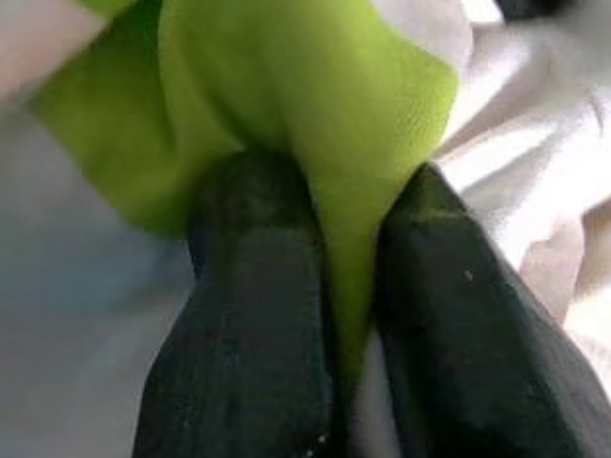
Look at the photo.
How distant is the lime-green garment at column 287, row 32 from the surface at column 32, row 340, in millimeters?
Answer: About 49 mm.
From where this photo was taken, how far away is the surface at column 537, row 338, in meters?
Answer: About 0.066 m from the camera.
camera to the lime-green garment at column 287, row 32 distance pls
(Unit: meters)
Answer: 0.082 m or so.
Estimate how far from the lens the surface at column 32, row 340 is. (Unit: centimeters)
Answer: It's roughly 9.6 cm from the lens.
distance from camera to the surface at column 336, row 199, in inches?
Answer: Its depth is about 3.0 in.
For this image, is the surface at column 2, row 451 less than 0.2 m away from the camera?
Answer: yes
